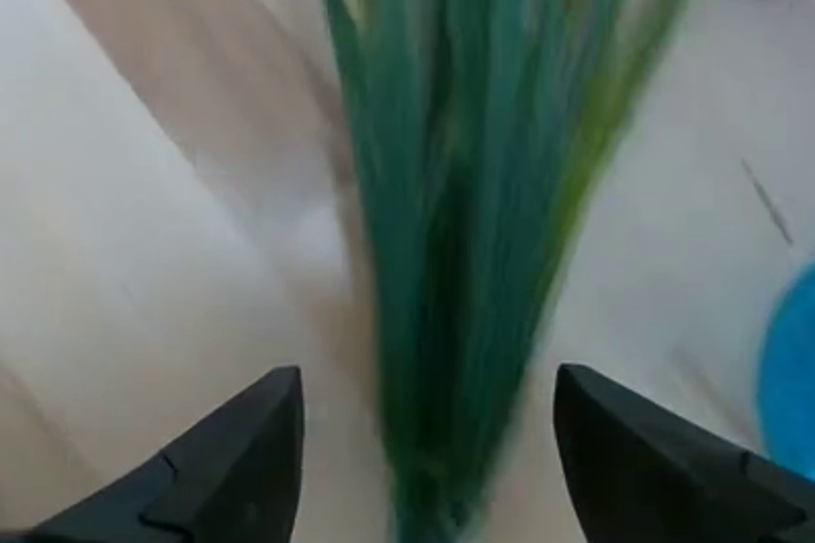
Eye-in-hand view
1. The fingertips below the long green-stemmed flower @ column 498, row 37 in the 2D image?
yes
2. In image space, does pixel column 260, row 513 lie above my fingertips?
no
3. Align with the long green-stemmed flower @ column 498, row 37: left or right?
right
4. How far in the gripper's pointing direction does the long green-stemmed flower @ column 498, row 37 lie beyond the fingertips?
1.2 in
